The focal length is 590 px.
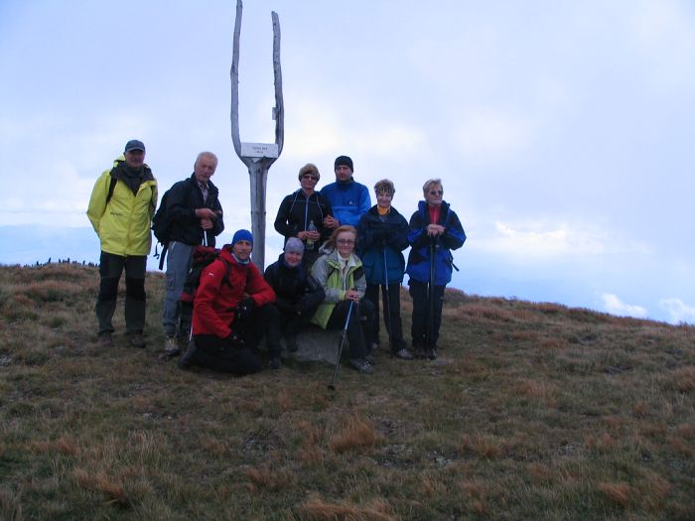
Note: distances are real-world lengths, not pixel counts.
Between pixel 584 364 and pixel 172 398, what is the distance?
222 inches

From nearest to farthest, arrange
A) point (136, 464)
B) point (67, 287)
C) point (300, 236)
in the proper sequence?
1. point (136, 464)
2. point (300, 236)
3. point (67, 287)

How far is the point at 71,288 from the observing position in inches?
480

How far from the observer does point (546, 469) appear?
4898mm

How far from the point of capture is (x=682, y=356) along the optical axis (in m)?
8.85

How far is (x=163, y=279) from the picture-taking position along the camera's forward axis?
1586 cm

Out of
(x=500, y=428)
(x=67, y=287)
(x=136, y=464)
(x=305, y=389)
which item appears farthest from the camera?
(x=67, y=287)

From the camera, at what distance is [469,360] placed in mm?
8719

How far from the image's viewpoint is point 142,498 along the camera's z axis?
446 cm

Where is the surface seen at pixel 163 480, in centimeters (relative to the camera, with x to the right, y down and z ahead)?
(-147, 176, 472)

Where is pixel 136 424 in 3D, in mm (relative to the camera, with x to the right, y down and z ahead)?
(-2100, 1630, 5902)

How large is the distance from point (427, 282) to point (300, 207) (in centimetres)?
220

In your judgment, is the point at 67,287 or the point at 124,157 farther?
the point at 67,287

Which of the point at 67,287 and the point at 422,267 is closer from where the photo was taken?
the point at 422,267

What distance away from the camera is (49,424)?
18.8 feet

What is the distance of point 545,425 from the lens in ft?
19.8

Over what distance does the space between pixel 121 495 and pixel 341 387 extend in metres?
3.32

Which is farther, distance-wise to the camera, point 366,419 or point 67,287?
point 67,287

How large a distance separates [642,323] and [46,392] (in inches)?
550

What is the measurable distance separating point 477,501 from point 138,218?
589cm

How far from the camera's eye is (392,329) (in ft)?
29.3

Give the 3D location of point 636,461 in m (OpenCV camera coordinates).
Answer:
(2.50, 1.74, 5.12)

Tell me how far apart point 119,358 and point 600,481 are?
236 inches
